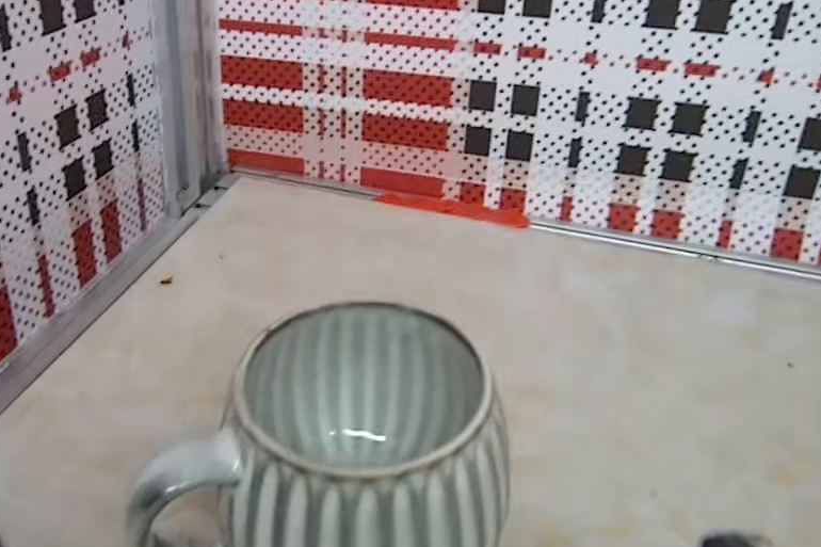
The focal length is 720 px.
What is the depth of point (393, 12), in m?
0.516
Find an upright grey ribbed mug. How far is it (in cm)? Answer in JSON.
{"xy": [369, 480], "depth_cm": 20.3}
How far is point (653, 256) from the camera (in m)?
0.460
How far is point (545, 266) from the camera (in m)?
0.446
